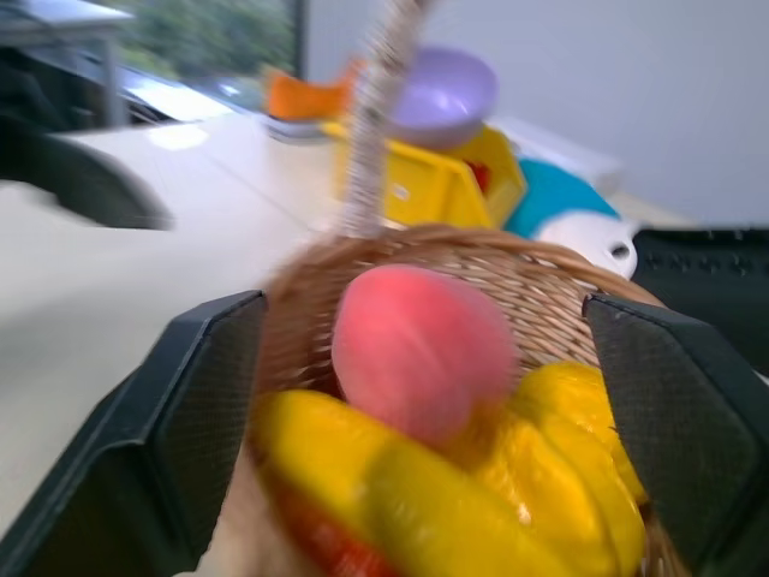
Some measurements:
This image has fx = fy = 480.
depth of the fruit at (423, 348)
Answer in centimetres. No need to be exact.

17 centimetres.

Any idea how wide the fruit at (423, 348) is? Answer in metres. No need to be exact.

0.08 metres.

